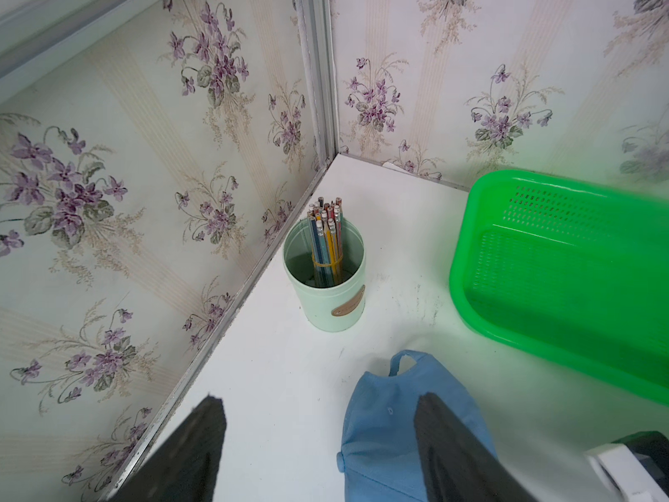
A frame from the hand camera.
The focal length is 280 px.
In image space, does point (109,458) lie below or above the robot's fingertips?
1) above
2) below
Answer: 2
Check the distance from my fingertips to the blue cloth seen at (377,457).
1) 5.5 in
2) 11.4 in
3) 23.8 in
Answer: 2
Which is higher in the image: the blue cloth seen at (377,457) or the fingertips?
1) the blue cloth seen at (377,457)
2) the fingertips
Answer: 2
